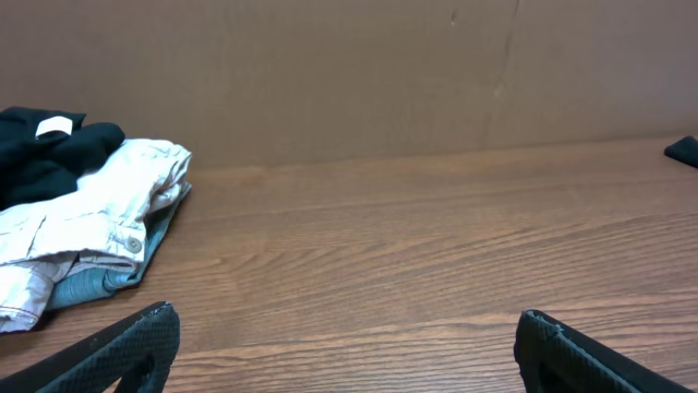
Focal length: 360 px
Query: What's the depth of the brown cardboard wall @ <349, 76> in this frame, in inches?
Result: 21.9
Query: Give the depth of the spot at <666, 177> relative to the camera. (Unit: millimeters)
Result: 551
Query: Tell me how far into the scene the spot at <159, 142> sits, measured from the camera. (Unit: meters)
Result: 0.460
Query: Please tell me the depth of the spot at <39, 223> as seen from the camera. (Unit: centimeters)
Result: 31.4
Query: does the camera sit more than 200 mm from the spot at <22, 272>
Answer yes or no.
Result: yes
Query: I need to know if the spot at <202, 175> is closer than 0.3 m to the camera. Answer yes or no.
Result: no
